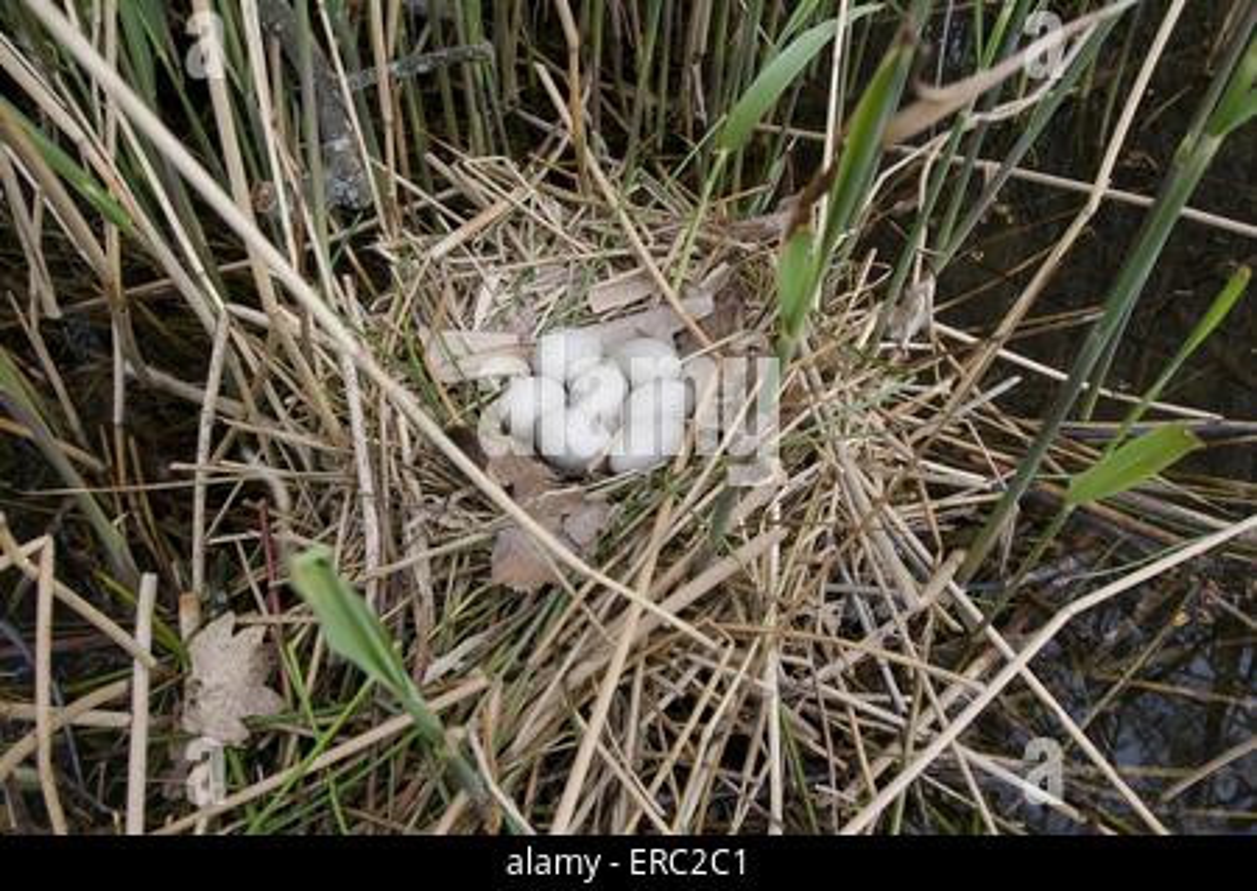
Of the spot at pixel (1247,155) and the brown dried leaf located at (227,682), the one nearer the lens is the brown dried leaf located at (227,682).
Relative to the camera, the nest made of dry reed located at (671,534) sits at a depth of 1.20 m.
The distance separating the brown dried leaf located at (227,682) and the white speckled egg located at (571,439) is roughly 0.25 m.
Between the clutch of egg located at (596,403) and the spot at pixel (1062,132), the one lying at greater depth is the spot at pixel (1062,132).
